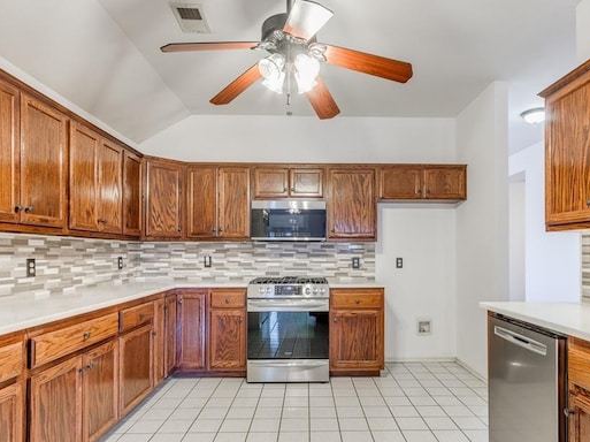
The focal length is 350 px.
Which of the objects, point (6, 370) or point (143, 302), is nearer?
point (6, 370)

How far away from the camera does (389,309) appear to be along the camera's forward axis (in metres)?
3.65

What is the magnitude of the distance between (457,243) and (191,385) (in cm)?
297

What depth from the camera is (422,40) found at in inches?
96.4

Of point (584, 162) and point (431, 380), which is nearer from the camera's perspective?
point (584, 162)

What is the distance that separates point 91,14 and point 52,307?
1.69 m

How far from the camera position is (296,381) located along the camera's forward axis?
3.01m

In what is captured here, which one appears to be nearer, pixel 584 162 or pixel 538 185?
pixel 584 162

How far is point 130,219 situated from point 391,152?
2709mm

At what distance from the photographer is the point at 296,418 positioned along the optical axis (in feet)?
7.80

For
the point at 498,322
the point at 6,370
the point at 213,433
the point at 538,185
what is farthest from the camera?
the point at 538,185

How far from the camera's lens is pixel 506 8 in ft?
6.92

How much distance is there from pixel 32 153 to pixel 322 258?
8.36 ft

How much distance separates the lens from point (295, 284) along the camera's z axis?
3.11 meters

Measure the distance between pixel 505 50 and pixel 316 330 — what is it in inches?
105

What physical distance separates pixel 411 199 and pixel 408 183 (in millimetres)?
164

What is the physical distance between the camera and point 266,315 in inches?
122

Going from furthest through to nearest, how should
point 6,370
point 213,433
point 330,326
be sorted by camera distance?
point 330,326, point 213,433, point 6,370

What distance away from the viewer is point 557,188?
183 centimetres

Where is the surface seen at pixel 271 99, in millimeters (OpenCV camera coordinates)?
(-215, -1172, 3448)

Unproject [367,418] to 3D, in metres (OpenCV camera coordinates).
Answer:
(0.52, 1.40, 2.35)

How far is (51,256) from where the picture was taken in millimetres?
2563

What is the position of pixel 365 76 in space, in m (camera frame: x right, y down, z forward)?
(0.59, -1.20, 2.94)
